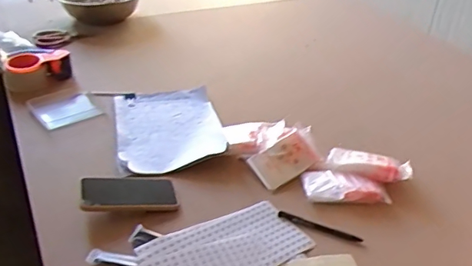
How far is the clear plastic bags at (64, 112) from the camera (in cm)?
104.0
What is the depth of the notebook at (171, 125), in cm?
101.2
